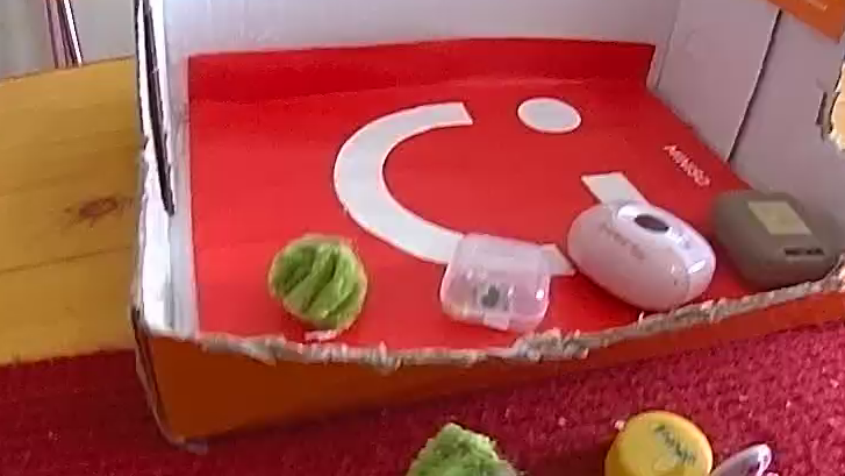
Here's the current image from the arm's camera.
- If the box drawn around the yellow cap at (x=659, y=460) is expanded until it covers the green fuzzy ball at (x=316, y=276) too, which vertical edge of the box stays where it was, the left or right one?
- Right.
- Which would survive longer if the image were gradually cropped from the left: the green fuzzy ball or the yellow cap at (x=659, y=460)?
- The yellow cap.
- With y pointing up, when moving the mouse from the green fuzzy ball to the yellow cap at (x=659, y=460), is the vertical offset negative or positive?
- Negative.
